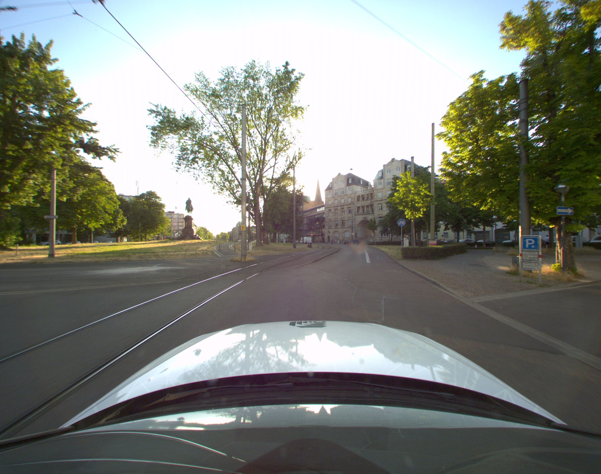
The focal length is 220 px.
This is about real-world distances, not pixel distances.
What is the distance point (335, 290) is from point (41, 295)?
27.8 ft

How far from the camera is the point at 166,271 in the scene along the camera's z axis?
10894 millimetres

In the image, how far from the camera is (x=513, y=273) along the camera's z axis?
9.63 m

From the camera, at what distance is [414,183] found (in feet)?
59.8

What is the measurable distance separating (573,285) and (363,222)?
71894mm

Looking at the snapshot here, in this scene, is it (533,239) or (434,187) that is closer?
(533,239)

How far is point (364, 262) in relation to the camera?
15.9 metres

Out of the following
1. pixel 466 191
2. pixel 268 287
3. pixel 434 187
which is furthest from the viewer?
pixel 434 187

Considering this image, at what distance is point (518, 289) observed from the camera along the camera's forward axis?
7.04 metres

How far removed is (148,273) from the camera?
33.4 ft

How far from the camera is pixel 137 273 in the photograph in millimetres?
10255

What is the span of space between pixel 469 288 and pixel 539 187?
5898mm

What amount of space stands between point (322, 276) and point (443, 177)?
9183 mm

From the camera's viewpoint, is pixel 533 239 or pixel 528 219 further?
pixel 528 219

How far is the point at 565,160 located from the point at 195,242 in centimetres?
5068

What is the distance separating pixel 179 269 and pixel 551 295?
47.0 ft

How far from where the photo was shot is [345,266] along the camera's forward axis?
13621mm

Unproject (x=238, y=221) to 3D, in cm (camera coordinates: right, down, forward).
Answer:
(-466, -96, 1591)

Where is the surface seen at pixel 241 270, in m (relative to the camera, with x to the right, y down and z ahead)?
(-3.25, 1.79, 11.56)

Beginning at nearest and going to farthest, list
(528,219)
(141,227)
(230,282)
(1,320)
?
1. (1,320)
2. (230,282)
3. (528,219)
4. (141,227)

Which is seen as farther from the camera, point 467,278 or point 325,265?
point 325,265

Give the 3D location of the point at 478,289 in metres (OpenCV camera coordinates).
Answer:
(5.41, 1.66, 7.00)

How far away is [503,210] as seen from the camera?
10579mm
